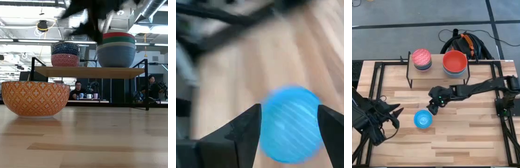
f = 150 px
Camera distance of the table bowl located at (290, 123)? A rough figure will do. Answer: 11 in
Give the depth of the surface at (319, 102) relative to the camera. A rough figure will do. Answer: 11 in
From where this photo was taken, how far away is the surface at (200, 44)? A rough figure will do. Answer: 22 in
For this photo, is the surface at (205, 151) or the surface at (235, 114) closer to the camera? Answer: the surface at (205, 151)
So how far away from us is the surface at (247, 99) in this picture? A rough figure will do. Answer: 15 in
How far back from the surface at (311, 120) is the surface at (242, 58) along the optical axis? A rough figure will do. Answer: 8 in
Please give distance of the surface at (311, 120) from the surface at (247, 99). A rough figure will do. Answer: 7 in
